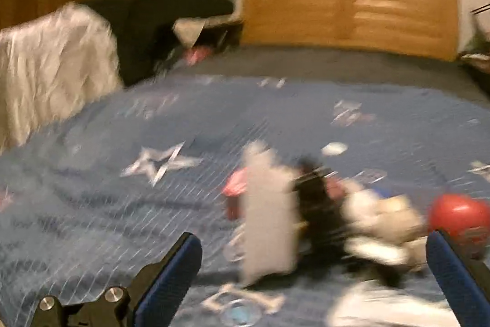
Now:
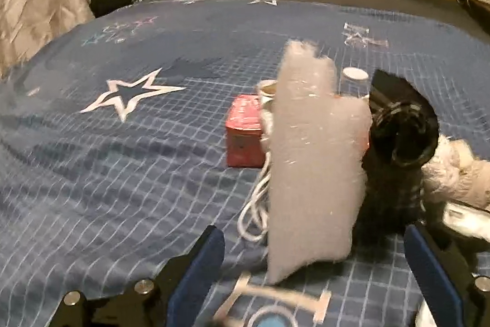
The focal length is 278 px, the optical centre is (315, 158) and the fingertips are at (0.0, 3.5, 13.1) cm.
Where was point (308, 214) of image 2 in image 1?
[261, 240]
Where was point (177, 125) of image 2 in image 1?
[195, 188]
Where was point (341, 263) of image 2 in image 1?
[290, 276]
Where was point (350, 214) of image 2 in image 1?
[289, 241]
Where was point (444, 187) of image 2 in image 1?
[365, 228]
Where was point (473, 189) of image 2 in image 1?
[394, 230]
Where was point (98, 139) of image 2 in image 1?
[135, 194]
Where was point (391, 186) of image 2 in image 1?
[320, 226]
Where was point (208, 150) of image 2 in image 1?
[215, 206]
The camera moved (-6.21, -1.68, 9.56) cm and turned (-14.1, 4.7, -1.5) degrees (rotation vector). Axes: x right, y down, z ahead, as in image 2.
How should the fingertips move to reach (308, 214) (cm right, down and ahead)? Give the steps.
Match in image 1: (261, 240)
Lens distortion: small
With the camera's turn undone = (261, 240) rotated by (14.1, -4.7, 1.5) degrees = (238, 168)
Disparity in x = 238 − 308 = -70 px
Pixels from centre = 238 − 315 = -77 px
Depth = (focal length × move right − pixels from centre × move ahead) / disparity = (278 × (-6.21) − (-77) × 9.56) / (-70) = (-1726.38 − (-736.12)) / (-70) = -990.26 / (-70) = 14.1 cm
Right of the camera = (x − centre x) × depth / focal length = (308 − 315) × 14.1 / 278 = -0.4 cm
Down from the camera = (y − centre y) × depth / focal length = (214 − 158) × 14.1 / 278 = 2.8 cm
From the fingertips = (right, down, depth) − fingertips = (-0.4, 2.8, 14.1) − (0.0, 3.5, 13.1) = (-0.4, -0.7, 1.0) cm
Between the fingers? maybe
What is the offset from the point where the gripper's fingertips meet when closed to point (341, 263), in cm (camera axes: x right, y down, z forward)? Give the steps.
Match in image 1: (290, 276)
Lens distortion: small
With the camera's turn undone = (290, 276) rotated by (14.1, -4.7, 1.5) degrees = (267, 201)
Disparity in x = 267 − 341 = -74 px
Pixels from centre = 267 − 315 = -48 px
Depth = (focal length × move right − pixels from centre × move ahead) / disparity = (278 × (-6.21) − (-48) × 9.56) / (-74) = (-1726.38 − (-458.88)) / (-74) = -1267.5 / (-74) = 17.1 cm
Right of the camera ≈ 1.7 cm
Down from the camera ≈ 6.8 cm
From the fingertips = (right, down, depth) − fingertips = (1.7, 6.8, 17.1) − (0.0, 3.5, 13.1) = (1.7, 3.3, 4.0) cm
Between the fingers? no
